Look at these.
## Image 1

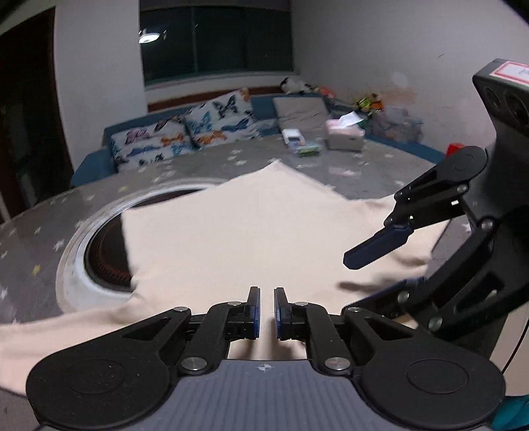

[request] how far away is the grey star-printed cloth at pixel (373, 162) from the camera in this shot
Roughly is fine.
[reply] 19 inches.
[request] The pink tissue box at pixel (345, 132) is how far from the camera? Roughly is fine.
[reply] 21 inches.
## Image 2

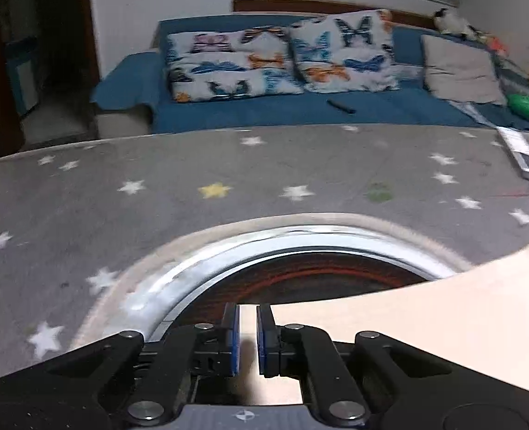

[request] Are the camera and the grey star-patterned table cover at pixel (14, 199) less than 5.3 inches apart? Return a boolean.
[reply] False
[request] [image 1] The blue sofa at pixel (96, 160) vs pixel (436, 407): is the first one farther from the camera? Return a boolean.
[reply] True
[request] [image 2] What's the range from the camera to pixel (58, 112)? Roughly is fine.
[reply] 96 inches.
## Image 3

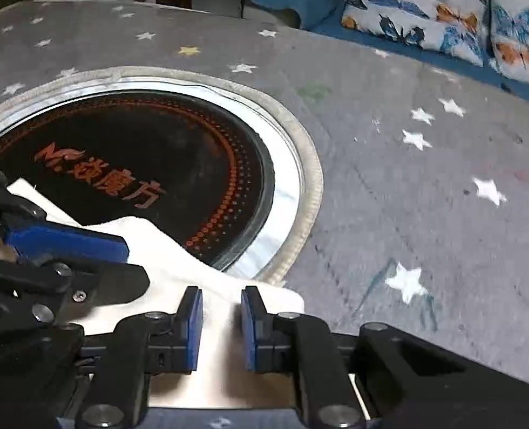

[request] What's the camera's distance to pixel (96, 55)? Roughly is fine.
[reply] 15 inches.
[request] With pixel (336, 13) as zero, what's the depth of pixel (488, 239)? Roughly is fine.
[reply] -51 inches.
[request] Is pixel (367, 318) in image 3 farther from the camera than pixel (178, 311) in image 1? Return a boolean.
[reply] True
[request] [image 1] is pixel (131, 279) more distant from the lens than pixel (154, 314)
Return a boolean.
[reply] True
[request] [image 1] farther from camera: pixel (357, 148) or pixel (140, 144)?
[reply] Pixel (140, 144).
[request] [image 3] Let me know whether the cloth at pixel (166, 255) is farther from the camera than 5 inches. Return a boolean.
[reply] True
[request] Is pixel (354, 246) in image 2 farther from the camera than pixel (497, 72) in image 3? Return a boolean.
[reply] False
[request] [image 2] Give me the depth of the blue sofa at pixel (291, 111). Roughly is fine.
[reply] 54 inches.
